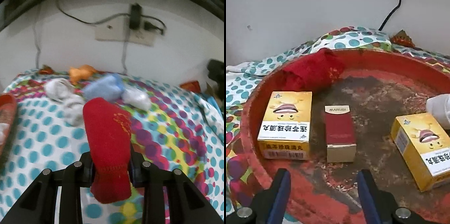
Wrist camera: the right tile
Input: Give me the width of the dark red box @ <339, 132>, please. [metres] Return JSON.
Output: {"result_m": 0.029}
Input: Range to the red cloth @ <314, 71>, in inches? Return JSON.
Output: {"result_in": 10.3}
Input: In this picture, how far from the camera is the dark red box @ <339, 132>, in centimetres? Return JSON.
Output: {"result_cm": 20.2}
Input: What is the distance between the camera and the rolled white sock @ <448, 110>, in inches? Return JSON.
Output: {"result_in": 8.8}
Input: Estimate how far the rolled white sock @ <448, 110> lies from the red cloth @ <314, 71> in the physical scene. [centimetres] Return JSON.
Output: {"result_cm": 18.1}
